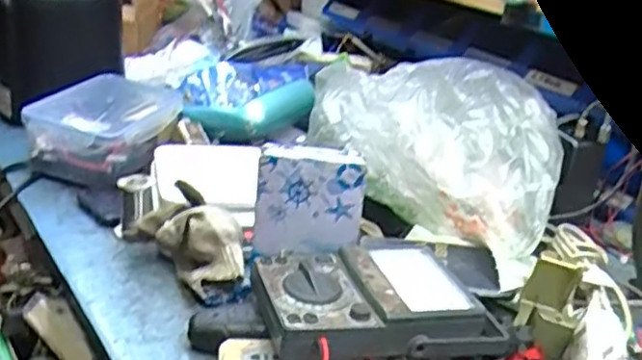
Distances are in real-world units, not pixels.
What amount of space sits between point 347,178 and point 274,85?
445mm

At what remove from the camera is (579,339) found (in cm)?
58.2

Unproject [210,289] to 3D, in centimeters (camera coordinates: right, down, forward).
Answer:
(-10.2, 10.1, 62.7)

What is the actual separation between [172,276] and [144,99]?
35.3 cm

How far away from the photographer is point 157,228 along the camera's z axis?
0.67 metres

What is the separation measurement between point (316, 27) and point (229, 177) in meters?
0.50

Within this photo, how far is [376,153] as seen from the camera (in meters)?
0.71

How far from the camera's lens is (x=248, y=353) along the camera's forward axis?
0.53 metres

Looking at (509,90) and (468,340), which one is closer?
(468,340)

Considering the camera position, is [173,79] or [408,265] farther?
[173,79]

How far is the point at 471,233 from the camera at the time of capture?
68.5cm

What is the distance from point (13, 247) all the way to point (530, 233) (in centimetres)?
59.9

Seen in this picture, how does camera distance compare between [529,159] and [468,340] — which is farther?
[529,159]

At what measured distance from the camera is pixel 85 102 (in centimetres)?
89.4

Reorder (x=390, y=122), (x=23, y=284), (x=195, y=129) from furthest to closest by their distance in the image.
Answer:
(x=195, y=129) > (x=23, y=284) > (x=390, y=122)

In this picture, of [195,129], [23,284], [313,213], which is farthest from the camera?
[195,129]

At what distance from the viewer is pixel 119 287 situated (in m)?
0.65

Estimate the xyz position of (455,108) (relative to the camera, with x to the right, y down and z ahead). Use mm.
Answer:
(136, -73, 690)

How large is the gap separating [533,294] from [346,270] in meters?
0.20

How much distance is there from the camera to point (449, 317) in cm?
52.7

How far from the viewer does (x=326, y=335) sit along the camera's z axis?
49.5cm

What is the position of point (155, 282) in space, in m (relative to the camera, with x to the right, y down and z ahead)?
(-0.162, 0.100, 0.666)

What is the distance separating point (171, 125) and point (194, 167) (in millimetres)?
77
